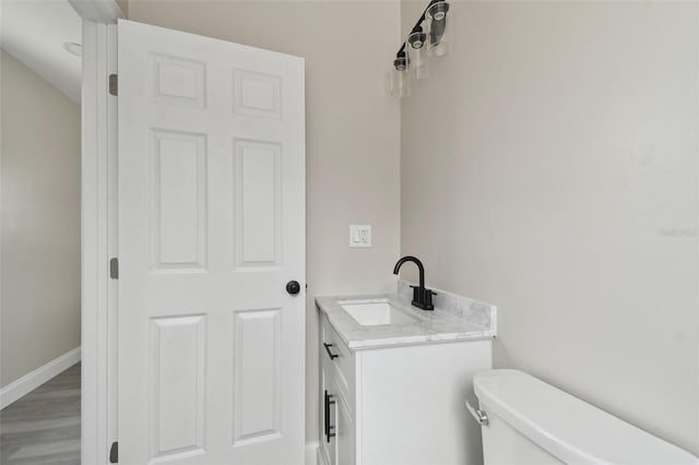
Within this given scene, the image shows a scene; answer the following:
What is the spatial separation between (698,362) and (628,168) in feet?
1.27

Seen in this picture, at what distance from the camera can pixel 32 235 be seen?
2391 mm

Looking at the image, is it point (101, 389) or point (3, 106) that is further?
point (3, 106)

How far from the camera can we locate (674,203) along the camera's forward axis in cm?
57

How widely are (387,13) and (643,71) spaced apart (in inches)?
59.9

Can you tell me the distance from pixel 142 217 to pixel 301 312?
797 millimetres

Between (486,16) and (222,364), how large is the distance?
1.73 meters

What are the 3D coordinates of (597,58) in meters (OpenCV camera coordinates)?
(0.59, -0.41, 0.71)

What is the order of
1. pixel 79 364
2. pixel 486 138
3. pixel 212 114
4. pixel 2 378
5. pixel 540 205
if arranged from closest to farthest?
1. pixel 540 205
2. pixel 486 138
3. pixel 212 114
4. pixel 2 378
5. pixel 79 364

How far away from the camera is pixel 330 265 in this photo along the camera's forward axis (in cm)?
165

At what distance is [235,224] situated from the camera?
1362mm

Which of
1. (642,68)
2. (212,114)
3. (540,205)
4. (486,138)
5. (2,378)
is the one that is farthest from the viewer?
(2,378)

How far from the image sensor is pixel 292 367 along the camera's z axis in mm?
1436

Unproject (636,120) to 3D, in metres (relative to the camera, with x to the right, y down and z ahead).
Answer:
(0.60, -0.24, 0.63)

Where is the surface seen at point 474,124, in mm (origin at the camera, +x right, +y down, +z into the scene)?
(474, -408, 1142)

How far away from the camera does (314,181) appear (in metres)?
1.62

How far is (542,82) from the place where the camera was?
86cm

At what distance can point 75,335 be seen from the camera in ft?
9.45

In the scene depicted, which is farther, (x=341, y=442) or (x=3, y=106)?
(x=3, y=106)

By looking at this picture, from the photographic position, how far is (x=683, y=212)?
21.8 inches

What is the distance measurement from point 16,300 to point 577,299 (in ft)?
11.3

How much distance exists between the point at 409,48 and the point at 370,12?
36cm

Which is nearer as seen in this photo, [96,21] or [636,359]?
[636,359]
